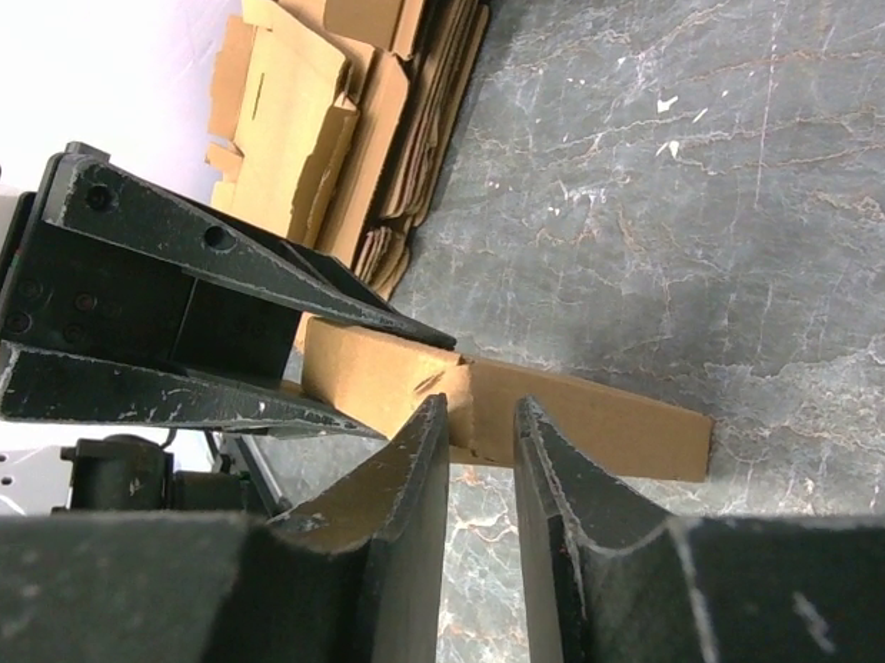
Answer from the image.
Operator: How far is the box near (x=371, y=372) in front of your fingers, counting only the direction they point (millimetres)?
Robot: 26 millimetres
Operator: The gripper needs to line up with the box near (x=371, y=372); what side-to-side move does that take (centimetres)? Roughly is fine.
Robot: 3 centimetres left
